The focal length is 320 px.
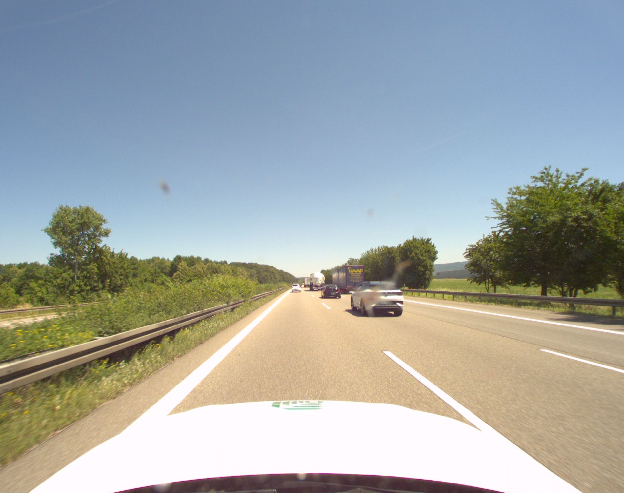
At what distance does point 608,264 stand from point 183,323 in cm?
2408

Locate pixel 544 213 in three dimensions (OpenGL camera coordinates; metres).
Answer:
(16.79, 2.22, -24.66)

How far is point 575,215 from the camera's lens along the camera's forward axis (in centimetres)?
2143

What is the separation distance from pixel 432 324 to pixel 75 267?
39.2m

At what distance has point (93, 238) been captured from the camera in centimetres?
3605

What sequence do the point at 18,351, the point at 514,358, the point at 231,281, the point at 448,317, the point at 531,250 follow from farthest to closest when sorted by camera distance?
the point at 531,250, the point at 231,281, the point at 448,317, the point at 514,358, the point at 18,351

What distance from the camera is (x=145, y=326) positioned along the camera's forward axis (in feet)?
20.1

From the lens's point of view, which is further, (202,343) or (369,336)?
(369,336)

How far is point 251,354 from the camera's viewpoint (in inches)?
263

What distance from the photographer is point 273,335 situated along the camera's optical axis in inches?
362

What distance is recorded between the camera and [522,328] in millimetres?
10449

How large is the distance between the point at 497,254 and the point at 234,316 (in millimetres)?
29366

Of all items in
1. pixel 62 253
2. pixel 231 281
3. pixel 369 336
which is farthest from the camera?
pixel 62 253

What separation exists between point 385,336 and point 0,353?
8051 millimetres

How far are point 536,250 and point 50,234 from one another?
4698 cm

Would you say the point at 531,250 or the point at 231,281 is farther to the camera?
the point at 531,250

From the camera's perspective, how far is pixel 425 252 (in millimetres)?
50693

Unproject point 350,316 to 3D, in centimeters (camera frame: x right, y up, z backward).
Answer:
(168, -317, -1421)

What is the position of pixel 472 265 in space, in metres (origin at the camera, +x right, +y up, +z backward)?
(16.26, -2.11, -33.63)

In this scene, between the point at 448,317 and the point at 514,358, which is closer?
the point at 514,358

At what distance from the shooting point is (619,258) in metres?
19.9

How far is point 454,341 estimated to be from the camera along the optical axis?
26.7 ft

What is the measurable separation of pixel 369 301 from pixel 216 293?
22.1ft
